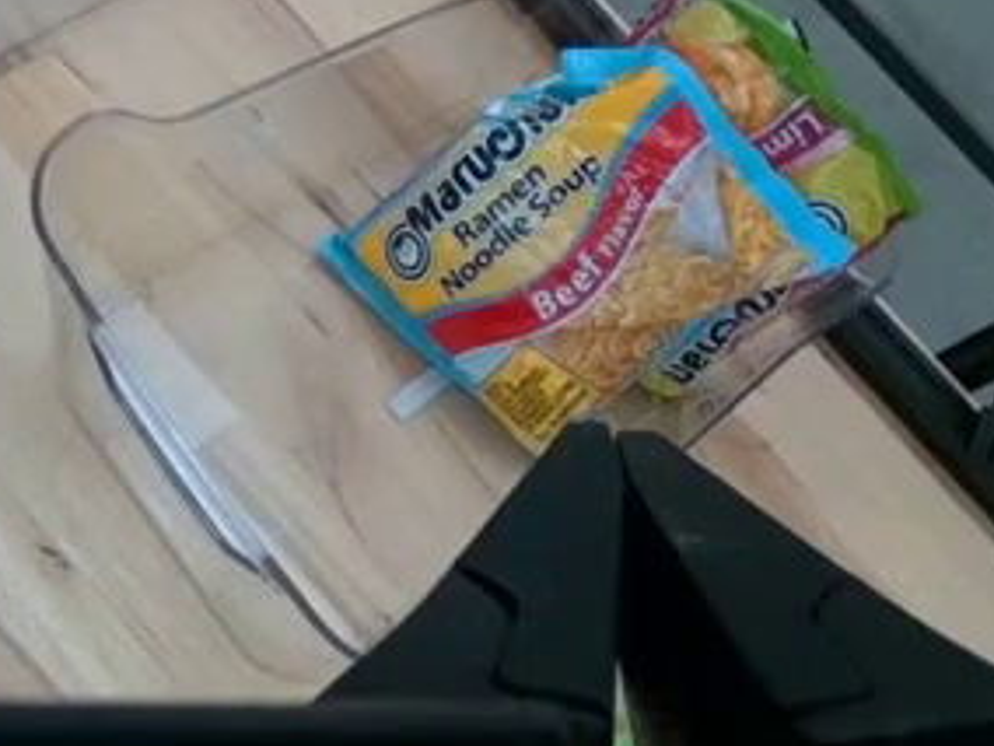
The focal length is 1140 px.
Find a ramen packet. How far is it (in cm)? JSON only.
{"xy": [600, 218], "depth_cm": 36.8}
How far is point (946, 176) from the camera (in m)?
2.006
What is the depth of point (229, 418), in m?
0.385
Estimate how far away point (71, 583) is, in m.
0.344
